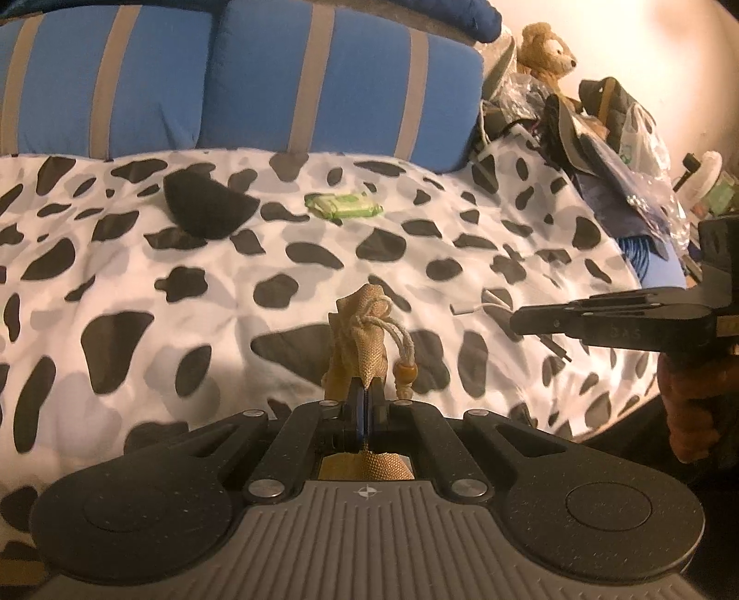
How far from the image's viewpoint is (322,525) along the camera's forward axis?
5.1cm

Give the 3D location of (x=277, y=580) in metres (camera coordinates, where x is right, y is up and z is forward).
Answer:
(-0.013, -0.040, 0.037)

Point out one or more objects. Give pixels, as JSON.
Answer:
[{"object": "burlap drawstring pouch", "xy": [360, 342]}]

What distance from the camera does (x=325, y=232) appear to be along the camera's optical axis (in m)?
0.472

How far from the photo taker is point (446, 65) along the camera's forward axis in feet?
1.940

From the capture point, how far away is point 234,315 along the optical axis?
32.0 centimetres

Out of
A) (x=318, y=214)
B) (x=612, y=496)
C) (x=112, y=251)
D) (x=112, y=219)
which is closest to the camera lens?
(x=612, y=496)

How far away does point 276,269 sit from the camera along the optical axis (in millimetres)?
388

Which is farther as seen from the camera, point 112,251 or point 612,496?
point 112,251

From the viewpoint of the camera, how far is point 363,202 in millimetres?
533

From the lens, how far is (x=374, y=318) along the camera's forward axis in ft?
0.576

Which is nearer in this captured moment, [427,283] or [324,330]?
[324,330]

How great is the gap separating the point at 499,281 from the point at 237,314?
1.168 ft

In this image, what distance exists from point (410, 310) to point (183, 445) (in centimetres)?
33.9

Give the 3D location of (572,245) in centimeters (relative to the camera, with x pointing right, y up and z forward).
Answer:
(40.2, 12.3, 57.7)

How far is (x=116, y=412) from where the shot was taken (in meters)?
0.214

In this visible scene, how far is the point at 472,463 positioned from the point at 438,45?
794mm

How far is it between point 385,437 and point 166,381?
0.726ft
